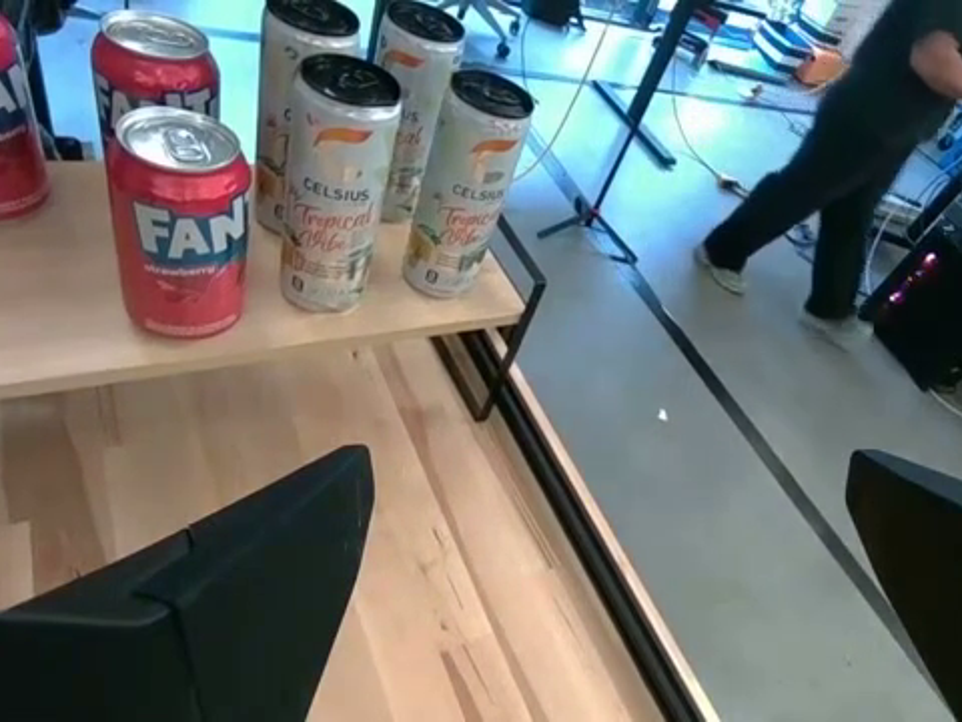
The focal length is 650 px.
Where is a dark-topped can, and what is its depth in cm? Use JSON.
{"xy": [345, 107], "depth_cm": 33.6}
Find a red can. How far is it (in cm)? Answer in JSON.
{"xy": [155, 67], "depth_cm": 36.1}
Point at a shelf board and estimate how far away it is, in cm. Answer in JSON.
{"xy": [25, 331], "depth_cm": 35.3}
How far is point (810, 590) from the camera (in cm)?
175.2
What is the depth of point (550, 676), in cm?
48.0
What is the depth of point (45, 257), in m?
0.39
